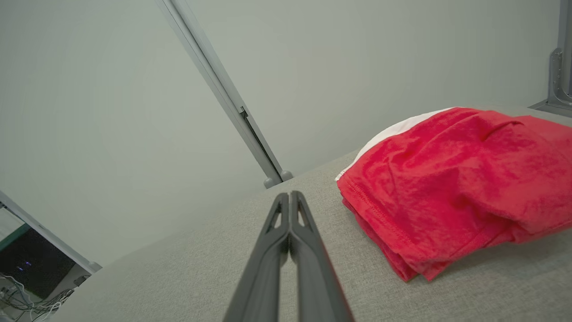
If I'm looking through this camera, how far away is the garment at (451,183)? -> The garment at (451,183) sits about 182 mm away.
